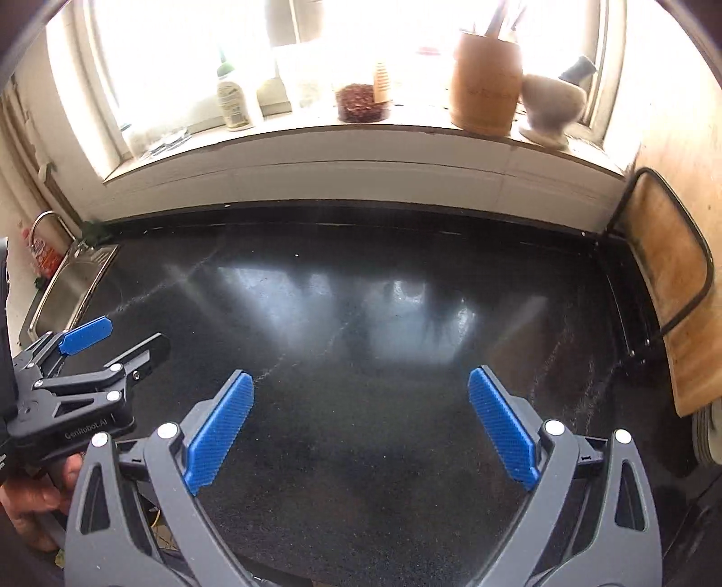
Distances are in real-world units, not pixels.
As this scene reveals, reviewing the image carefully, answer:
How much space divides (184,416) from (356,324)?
285 millimetres

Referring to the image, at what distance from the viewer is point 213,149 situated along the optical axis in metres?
0.39

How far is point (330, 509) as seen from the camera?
24.2 cm

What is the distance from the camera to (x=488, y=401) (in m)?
0.10

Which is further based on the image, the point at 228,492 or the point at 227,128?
the point at 227,128

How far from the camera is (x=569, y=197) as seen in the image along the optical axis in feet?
1.06

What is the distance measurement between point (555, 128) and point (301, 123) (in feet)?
1.20

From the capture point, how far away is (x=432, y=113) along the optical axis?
1.066 ft

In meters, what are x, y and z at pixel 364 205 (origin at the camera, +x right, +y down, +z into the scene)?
(0.006, -0.147, 0.432)

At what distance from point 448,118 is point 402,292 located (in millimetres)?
258

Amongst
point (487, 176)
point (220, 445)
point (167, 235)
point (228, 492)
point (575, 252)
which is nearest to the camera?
point (220, 445)

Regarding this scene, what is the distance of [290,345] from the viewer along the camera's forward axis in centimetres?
35.9

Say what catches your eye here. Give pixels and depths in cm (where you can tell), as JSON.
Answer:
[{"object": "mortar", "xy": [550, 108], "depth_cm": 22.7}, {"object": "black wire stand", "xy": [691, 221]}, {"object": "wooden utensil pot", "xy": [484, 83], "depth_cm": 23.0}]

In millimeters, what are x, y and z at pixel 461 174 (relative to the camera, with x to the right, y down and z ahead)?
(144, -177, 356)

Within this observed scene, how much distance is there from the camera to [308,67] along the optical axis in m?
0.29

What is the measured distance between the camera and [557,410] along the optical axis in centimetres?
26.5

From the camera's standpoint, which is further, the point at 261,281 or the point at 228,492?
the point at 261,281

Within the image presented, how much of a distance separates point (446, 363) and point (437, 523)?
0.20 meters
